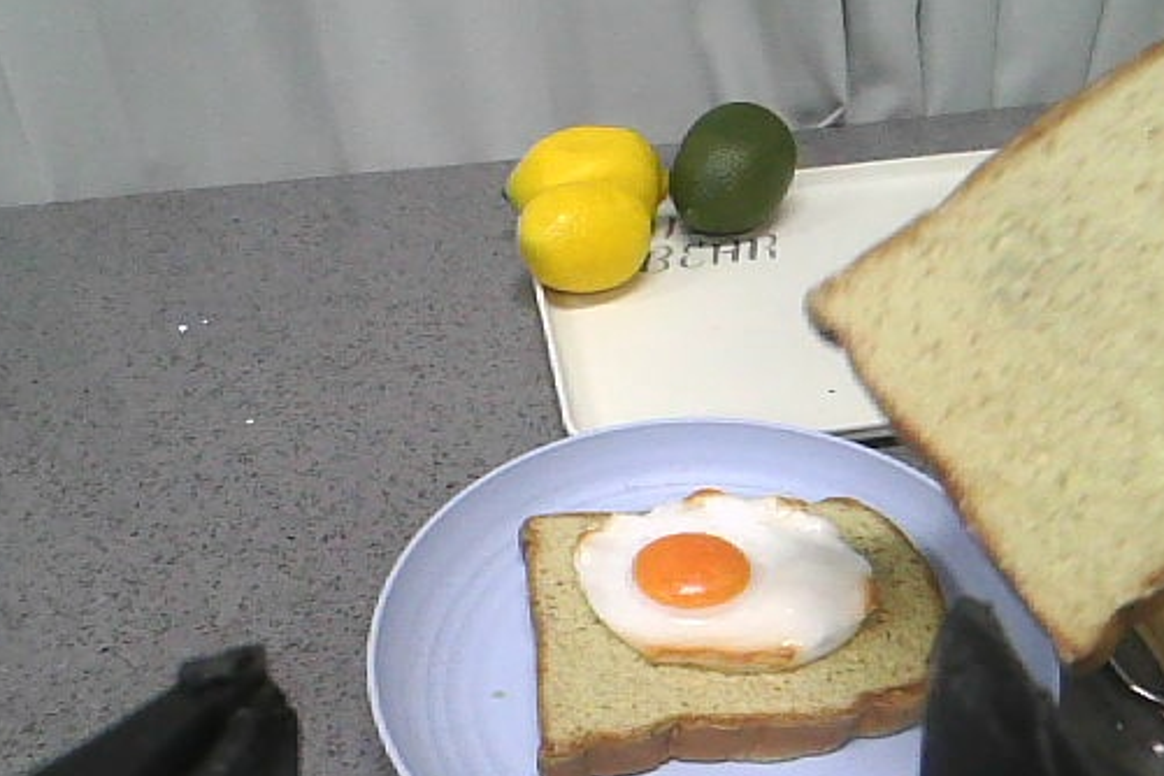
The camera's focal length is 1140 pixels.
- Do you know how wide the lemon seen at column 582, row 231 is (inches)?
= 2.7
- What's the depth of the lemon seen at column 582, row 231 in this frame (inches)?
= 22.6
